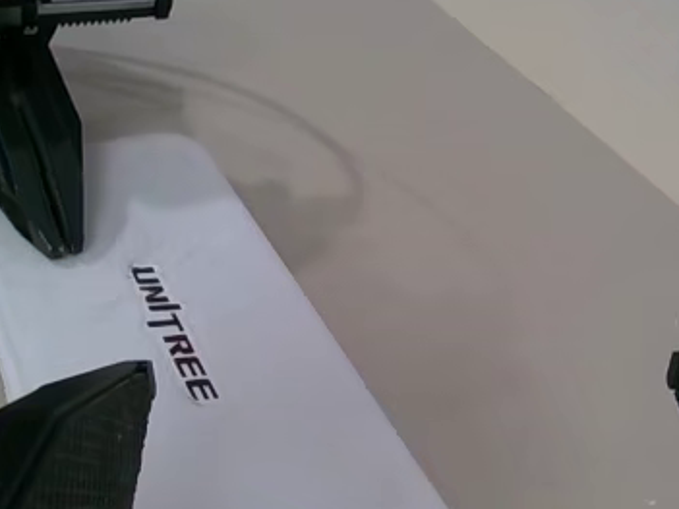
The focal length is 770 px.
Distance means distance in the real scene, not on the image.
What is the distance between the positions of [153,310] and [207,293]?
0.018 metres

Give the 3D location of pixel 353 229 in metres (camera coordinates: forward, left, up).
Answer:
(0.307, -0.006, 0.009)

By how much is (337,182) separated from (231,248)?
0.290 feet

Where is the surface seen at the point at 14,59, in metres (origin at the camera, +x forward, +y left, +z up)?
(0.261, 0.107, 0.064)

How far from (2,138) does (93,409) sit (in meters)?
0.188

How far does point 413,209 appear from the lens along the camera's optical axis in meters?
0.324

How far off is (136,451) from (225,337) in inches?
5.10

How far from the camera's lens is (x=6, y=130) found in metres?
0.247

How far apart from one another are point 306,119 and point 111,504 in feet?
0.969

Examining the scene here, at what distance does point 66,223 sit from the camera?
0.242 m

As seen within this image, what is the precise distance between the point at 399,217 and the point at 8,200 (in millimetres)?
149

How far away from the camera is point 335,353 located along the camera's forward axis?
22.6 centimetres

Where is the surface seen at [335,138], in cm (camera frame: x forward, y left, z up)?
(35.8, 0.2, 5.2)

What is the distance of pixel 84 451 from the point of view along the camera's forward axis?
3.05 inches

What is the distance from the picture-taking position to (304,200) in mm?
317

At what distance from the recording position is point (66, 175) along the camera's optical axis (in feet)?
0.818

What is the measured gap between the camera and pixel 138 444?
0.319 ft

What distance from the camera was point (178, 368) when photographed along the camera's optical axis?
21.5 cm
